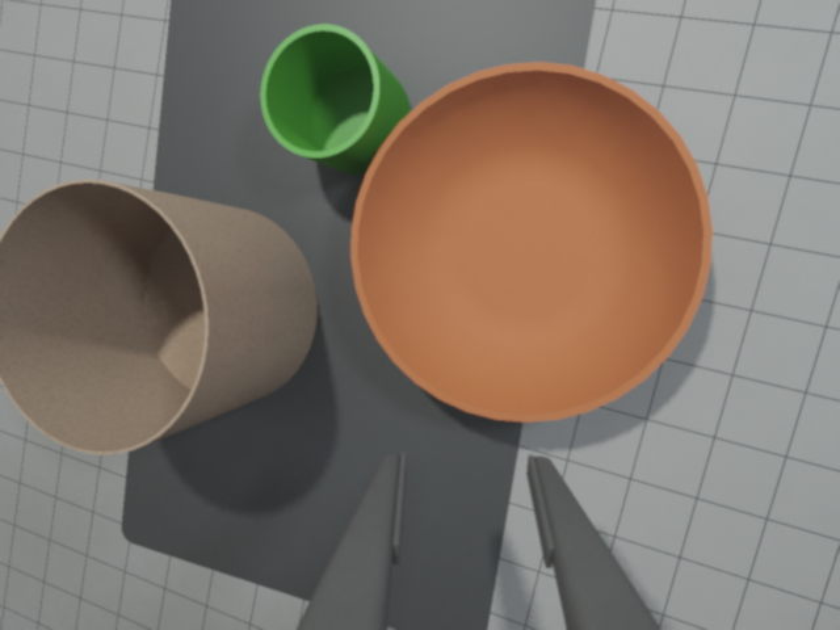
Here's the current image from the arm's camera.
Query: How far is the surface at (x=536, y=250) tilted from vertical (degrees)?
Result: 90
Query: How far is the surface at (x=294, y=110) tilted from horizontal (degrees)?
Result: 90
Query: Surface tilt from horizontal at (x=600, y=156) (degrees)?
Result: 37
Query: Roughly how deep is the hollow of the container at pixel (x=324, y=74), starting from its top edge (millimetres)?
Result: 42
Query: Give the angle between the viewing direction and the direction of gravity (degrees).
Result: 16
